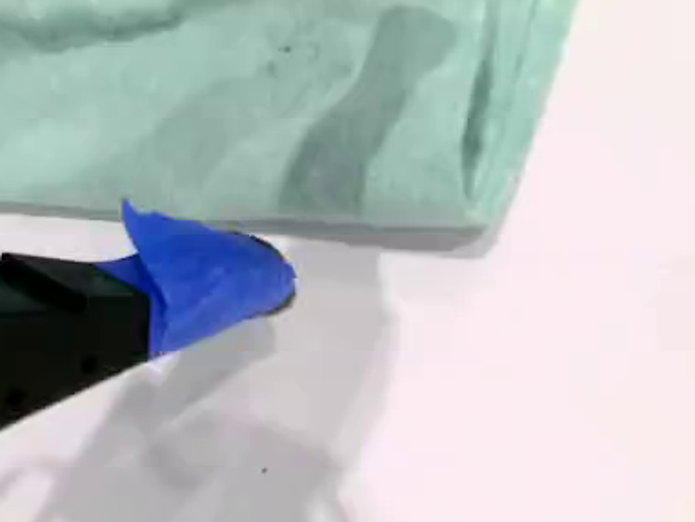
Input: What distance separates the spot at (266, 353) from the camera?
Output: The camera is 5 in from the spot at (266, 353).
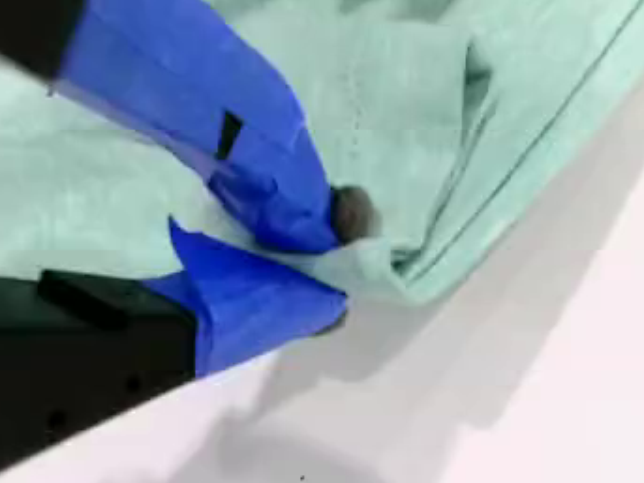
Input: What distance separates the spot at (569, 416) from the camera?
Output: The camera is 4 in from the spot at (569, 416).
